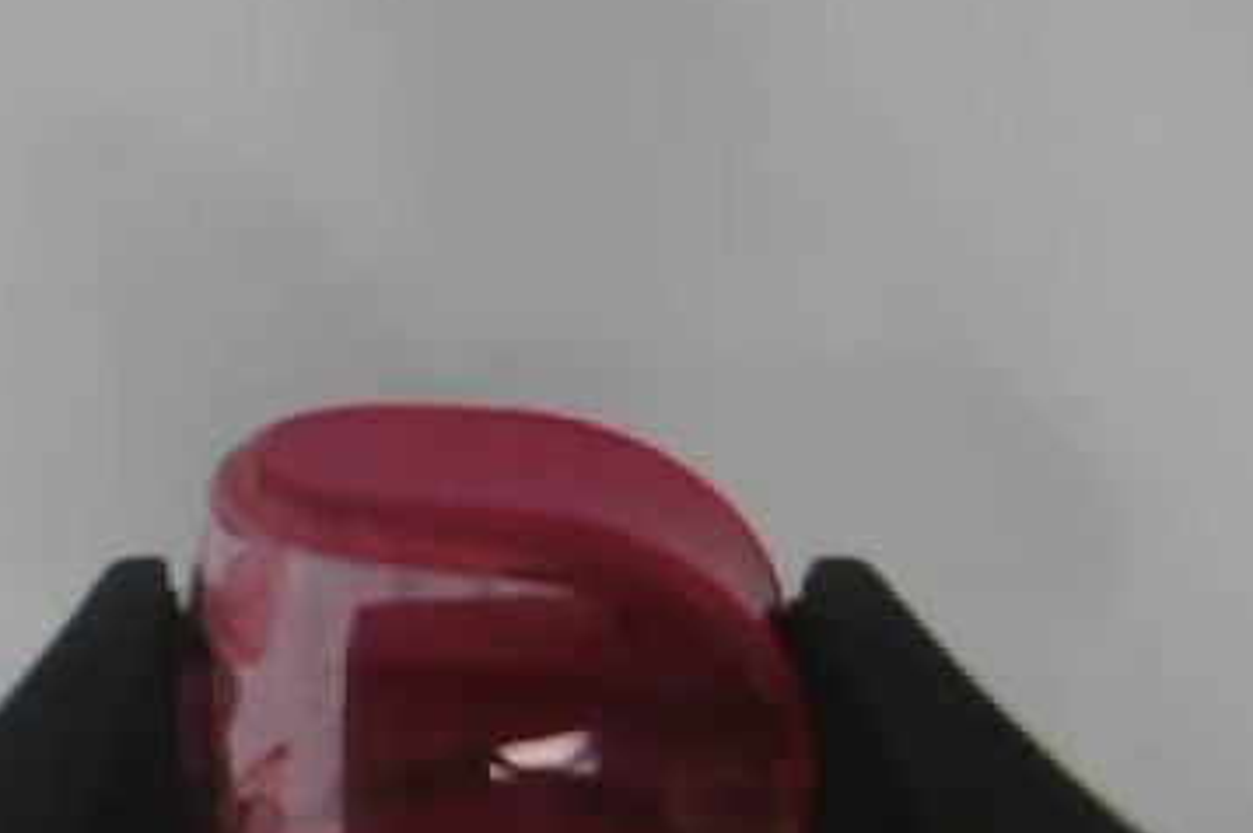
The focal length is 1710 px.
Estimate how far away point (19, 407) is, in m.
0.211
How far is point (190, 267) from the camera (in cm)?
20.8
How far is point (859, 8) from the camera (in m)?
0.201
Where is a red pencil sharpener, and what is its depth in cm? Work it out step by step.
Position in the image: (502, 729)
Edge pixels: (204, 708), (803, 708)
Size in pixels = 803 − 204 = 599 px
Physical size ≈ 3.6 cm
Depth = focal length × physical size / size in pixels = 1710 × 3.6 / 599 = 10.3 cm
